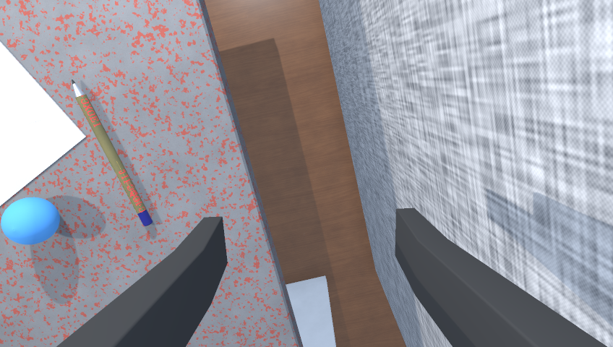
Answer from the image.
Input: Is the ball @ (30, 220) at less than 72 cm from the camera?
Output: yes
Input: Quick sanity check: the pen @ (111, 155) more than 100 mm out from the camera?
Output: yes
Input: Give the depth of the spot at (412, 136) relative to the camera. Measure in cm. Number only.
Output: 35.6
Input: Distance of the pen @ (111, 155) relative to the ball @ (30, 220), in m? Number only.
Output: 0.085
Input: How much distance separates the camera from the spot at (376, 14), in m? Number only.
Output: 0.383
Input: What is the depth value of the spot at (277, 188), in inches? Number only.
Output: 40.8
